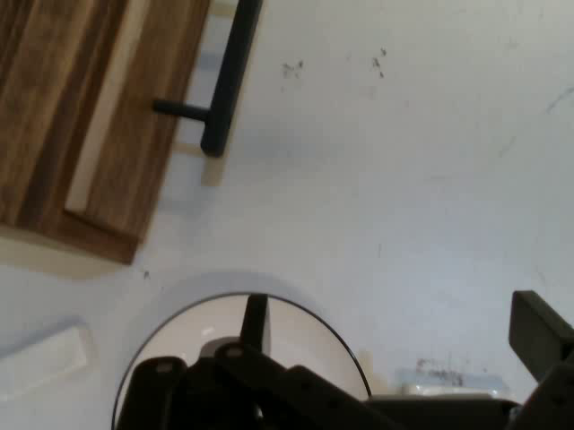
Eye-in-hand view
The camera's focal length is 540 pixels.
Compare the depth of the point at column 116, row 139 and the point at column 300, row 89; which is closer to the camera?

point at column 116, row 139

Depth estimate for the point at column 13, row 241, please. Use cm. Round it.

45

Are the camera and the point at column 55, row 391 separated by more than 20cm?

Yep

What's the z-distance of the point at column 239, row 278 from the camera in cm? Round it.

43

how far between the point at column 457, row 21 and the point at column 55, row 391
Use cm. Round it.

44

